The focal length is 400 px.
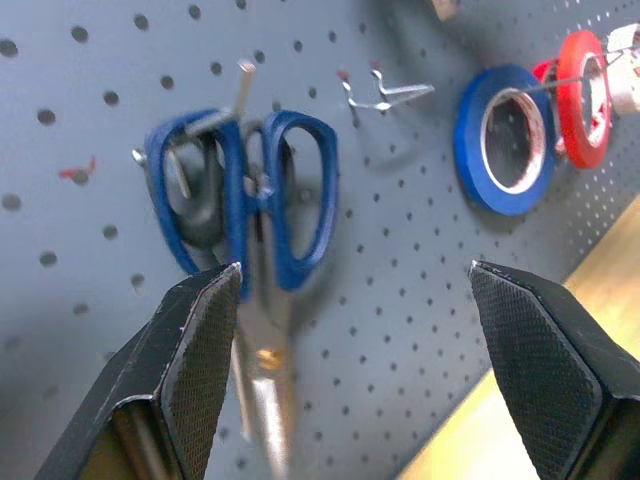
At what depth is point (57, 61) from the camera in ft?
0.51

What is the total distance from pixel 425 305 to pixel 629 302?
0.23 meters

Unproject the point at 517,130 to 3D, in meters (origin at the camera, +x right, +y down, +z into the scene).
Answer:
(0.172, -0.098, 0.335)

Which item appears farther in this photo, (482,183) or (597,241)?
(597,241)

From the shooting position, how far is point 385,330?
28.7 centimetres

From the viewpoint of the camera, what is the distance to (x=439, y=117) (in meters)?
0.28

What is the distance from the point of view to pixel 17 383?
0.16m

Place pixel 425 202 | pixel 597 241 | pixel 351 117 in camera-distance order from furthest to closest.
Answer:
pixel 597 241 > pixel 425 202 > pixel 351 117

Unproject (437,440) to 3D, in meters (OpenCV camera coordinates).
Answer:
(0.097, 0.159, 0.315)

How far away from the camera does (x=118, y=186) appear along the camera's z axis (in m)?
0.17

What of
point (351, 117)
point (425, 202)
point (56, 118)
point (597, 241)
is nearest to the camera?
point (56, 118)

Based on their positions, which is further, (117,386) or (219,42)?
(219,42)

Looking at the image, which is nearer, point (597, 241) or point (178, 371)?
point (178, 371)

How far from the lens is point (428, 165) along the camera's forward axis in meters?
0.29

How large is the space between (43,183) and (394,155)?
0.20 meters

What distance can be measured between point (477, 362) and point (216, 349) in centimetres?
34.4

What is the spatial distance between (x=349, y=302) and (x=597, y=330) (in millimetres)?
198

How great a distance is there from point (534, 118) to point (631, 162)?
0.986 ft

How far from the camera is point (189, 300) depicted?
78 millimetres

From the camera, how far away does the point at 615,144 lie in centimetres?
48.0

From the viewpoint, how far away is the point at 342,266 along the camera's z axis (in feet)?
0.83

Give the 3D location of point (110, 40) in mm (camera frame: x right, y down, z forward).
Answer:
(-88, -87, 164)

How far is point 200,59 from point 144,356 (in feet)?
0.54
